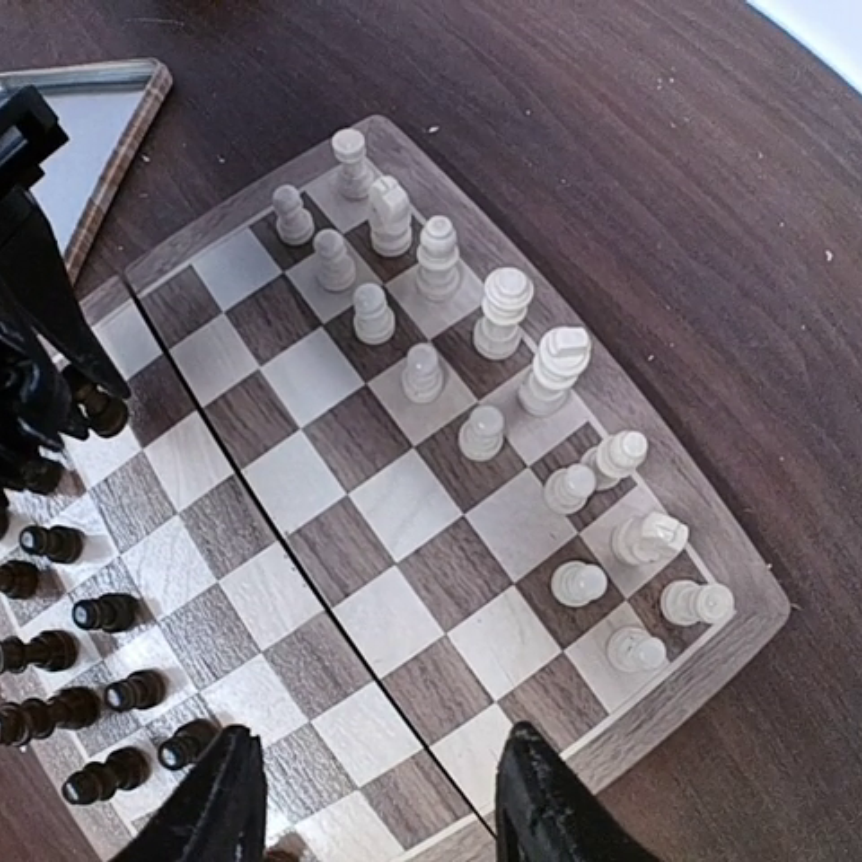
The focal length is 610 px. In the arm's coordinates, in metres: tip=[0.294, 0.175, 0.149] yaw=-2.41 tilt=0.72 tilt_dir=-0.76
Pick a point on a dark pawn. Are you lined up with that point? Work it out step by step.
Dark pawn: pixel (49, 650)
Going straight down, the gripper lands at: (400, 680)
Gap right in the picture ≈ -0.133 m
Gap up in the picture ≈ 0.003 m
Picture right, in the arm's axes = (cos(yaw), sin(yaw)) = (cos(-2.41), sin(-2.41)) = (-0.744, -0.668)
Picture up, in the arm's axes = (-sin(yaw), cos(yaw)) = (0.668, -0.744)
Move = gap right × picture right + gap up × picture up = -0.133 × (-0.744, -0.668) + 0.003 × (0.668, -0.744) = (0.101, 0.087) m
Target = tip + move = (0.294, 0.175) + (0.101, 0.087) = (0.395, 0.262) m
Distance to move = √(0.101² + 0.087²) = 0.133 m
Lined up (within 0.02 m)? 0.133 ≥ 0.02, so no
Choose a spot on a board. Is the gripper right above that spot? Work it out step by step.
Board: pixel (297, 519)
Going straight down, the gripper lands at: (400, 680)
Gap right in the picture ≈ -0.036 m
Gap up in the picture ≈ 0.058 m
Picture right, in the arm's axes = (cos(yaw), sin(yaw)) = (cos(-2.41), sin(-2.41)) = (-0.744, -0.668)
Picture up, in the arm's axes = (-sin(yaw), cos(yaw)) = (0.668, -0.744)
Move = gap right × picture right + gap up × picture up = -0.036 × (-0.744, -0.668) + 0.058 × (0.668, -0.744) = (0.066, -0.019) m
Target = tip + move = (0.294, 0.175) + (0.066, -0.019) = (0.360, 0.156) m
Distance to move = √(0.066² + (-0.019)²) = 0.069 m
Lined up (within 0.02 m)? 0.069 ≥ 0.02, so no
